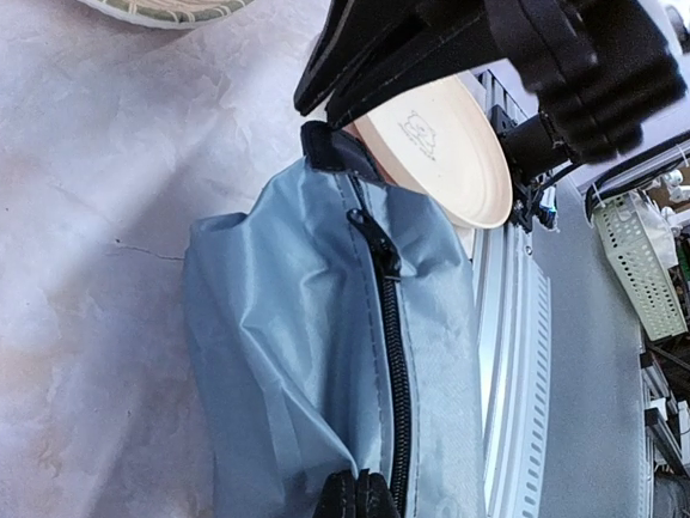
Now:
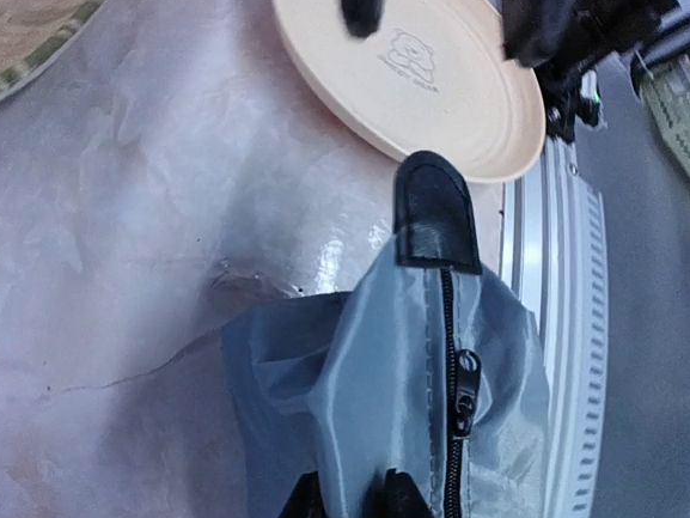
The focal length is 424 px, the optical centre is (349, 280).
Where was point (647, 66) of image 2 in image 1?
[600, 196]
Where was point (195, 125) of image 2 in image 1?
[272, 117]
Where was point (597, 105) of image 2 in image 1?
[553, 214]
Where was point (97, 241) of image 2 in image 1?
[190, 158]
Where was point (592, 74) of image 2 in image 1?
[552, 189]
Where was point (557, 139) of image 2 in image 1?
[518, 226]
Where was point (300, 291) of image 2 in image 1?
hidden
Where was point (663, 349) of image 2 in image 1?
[596, 423]
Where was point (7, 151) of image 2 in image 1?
[136, 72]
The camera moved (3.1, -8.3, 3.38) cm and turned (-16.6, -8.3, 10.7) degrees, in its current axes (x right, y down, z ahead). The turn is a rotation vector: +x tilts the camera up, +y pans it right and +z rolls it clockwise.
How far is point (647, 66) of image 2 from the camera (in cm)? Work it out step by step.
In image 1: (600, 196)
Lens distortion: too large to triangulate
Depth by eye ≈ 46.7 cm
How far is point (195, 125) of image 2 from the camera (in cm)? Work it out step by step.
In image 1: (272, 117)
Lens distortion: too large to triangulate
Depth by eye ≈ 16.8 cm
